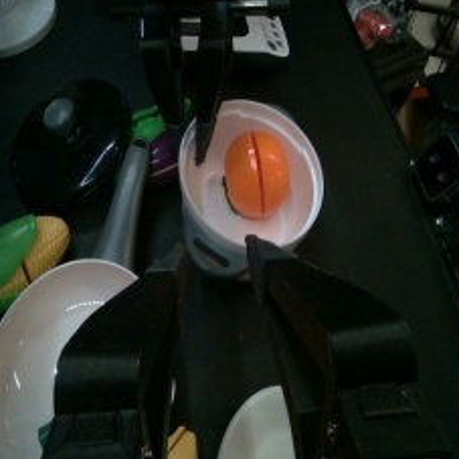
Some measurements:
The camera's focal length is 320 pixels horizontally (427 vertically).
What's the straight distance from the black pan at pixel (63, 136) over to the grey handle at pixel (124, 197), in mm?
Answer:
78 mm
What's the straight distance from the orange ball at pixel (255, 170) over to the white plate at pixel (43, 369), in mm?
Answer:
199 mm
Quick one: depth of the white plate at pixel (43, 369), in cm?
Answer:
22.4 cm
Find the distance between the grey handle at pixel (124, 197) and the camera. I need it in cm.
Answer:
26.2 cm
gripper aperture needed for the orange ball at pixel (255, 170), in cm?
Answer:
5.7 cm
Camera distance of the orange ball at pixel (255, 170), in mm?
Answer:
275 mm
